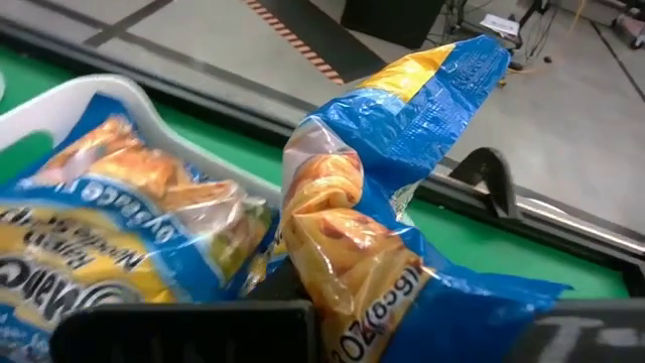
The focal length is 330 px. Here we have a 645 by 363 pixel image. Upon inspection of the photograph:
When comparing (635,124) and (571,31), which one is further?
(571,31)

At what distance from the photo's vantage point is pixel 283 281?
64 millimetres

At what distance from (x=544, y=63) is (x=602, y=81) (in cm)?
63.0

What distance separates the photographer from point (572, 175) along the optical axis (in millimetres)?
1908

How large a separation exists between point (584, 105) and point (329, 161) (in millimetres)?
3229

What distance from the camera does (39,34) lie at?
28.1cm

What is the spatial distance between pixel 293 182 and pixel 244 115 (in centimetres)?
21.5

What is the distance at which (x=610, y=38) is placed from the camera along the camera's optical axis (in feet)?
12.098

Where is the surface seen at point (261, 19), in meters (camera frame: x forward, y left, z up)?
(2.160, 0.389, 1.062)

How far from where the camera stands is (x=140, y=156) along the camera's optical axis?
16.1 centimetres

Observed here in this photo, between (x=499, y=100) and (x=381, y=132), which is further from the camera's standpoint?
(x=499, y=100)

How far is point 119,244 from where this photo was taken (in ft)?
0.432

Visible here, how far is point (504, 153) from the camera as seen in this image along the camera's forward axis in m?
1.878

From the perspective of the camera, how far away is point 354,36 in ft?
7.531

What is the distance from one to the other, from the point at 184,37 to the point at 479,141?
5.867 ft

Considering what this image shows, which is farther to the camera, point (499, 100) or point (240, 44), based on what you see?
point (499, 100)

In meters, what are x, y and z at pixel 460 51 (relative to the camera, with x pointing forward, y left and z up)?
(0.105, -0.046, 0.041)

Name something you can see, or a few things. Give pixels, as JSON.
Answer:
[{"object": "crinkled yellow-and-blue plastic noodle packet", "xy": [403, 202]}]
